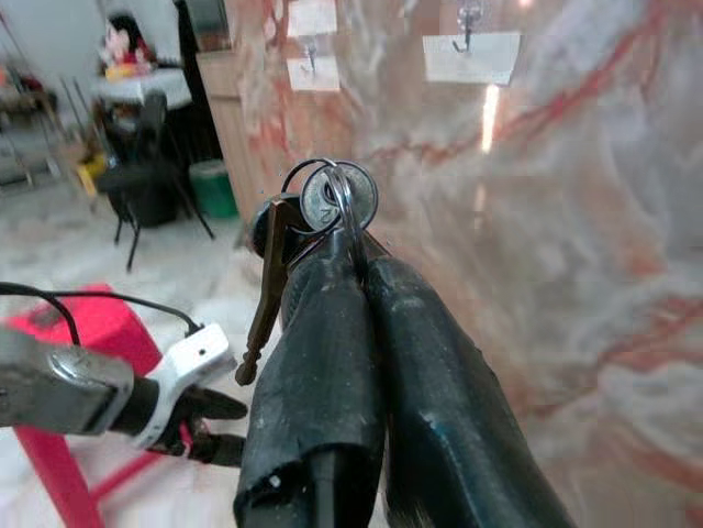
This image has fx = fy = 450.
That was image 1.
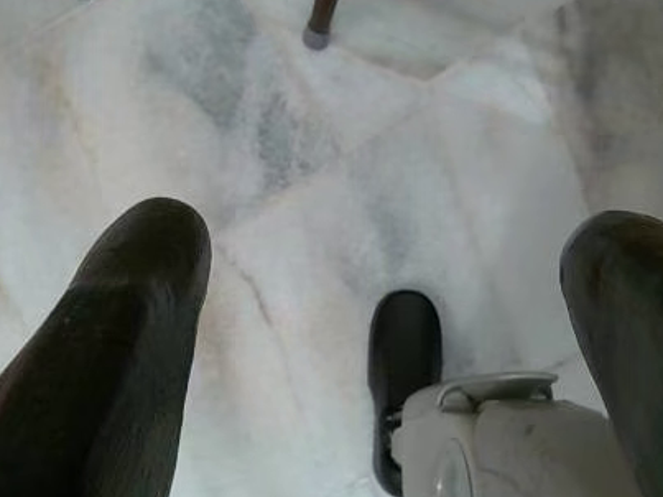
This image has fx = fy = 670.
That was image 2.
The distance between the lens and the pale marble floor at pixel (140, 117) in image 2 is six hundred sixty-four millimetres.
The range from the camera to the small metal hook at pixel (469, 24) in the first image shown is three hundred twenty-one millimetres.
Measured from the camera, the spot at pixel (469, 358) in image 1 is sixty-one millimetres away.
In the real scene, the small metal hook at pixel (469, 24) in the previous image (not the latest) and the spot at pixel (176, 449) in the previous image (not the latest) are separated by four hundred twenty-one millimetres, point to point.
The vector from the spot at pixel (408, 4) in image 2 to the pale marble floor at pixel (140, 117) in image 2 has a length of two hundred ninety-three millimetres.
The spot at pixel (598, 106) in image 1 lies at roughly two hundred seventy millimetres from the camera.
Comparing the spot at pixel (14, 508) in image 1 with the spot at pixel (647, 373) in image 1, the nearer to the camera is the spot at pixel (647, 373) in image 1.
